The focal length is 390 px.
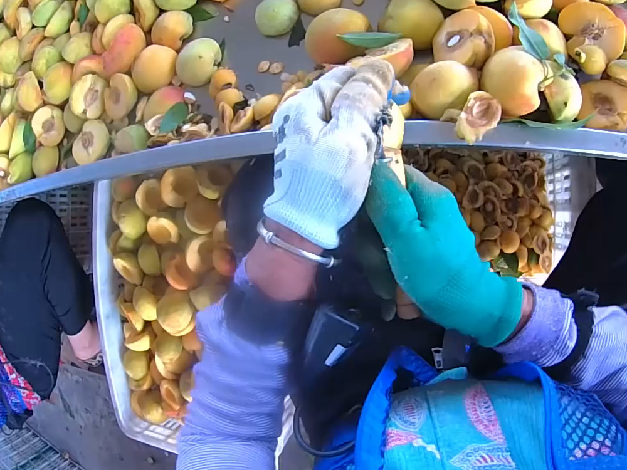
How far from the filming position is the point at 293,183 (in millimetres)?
221

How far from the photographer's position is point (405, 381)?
0.310m

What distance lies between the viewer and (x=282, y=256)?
0.235 m

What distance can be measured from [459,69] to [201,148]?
0.830ft

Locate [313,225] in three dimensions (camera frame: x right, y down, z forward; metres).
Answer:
(0.000, -0.005, 0.223)

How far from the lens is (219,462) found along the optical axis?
0.241 meters

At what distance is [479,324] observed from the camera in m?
0.212

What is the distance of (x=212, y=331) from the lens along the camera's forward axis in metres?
0.259

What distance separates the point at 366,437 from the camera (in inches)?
7.14

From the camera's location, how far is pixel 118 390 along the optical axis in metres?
0.639

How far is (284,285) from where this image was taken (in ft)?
0.797

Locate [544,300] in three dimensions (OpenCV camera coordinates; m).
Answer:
(0.146, 0.040, 0.211)

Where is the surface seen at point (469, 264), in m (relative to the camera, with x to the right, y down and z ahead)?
(0.091, 0.016, 0.211)
